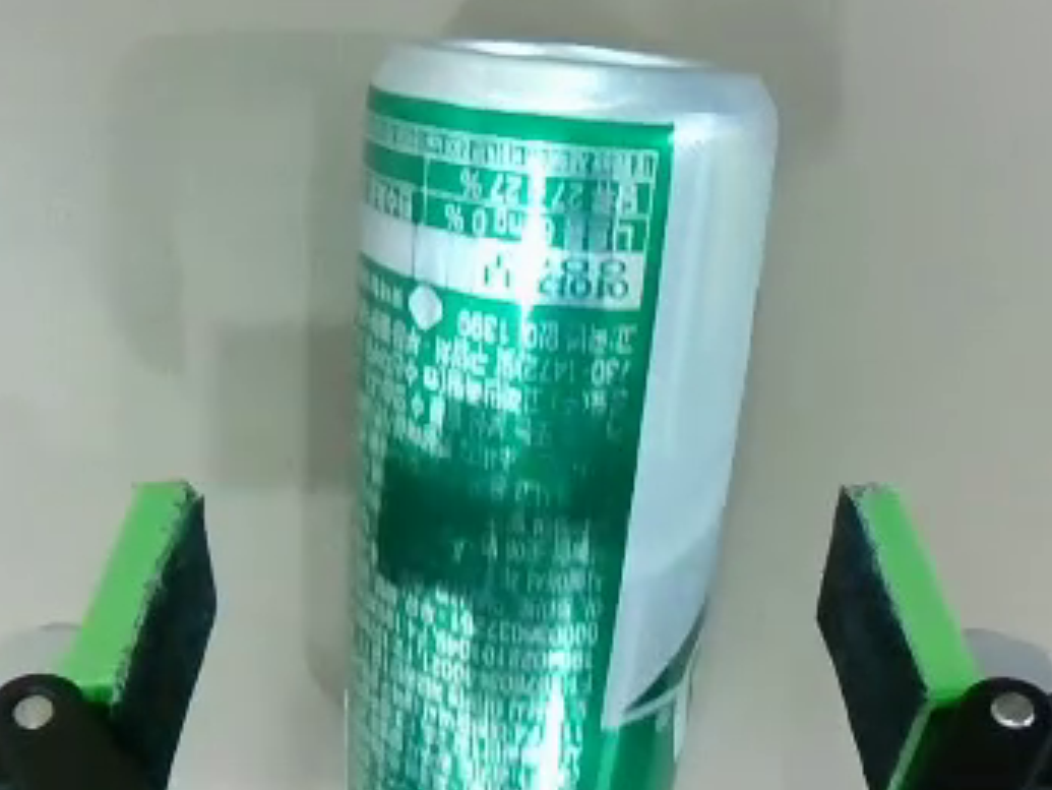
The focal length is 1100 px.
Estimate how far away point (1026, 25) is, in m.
0.168
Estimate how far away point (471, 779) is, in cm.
13.1
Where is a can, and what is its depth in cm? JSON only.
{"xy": [565, 196], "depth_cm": 11.6}
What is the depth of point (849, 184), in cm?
17.1
